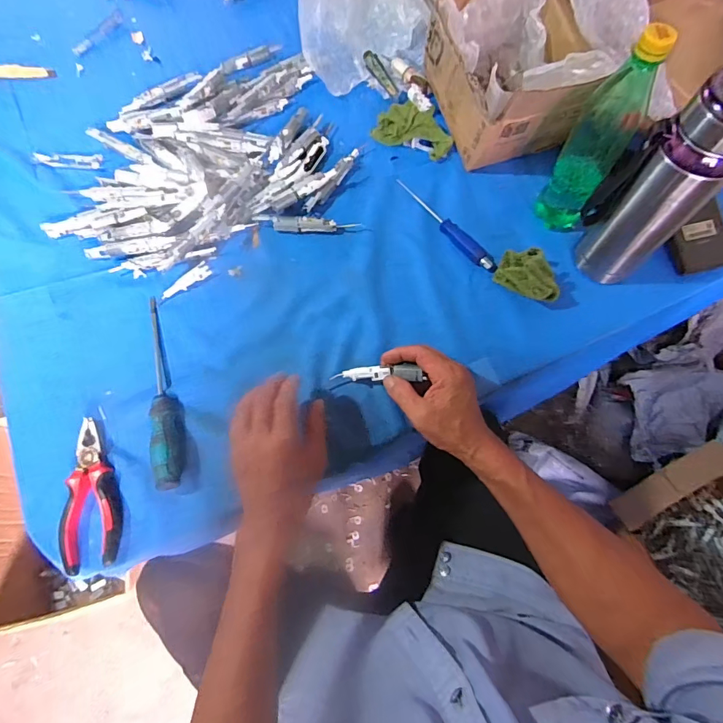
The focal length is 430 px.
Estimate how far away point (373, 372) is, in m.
0.489
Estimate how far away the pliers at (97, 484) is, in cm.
47.3
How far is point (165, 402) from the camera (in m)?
0.494
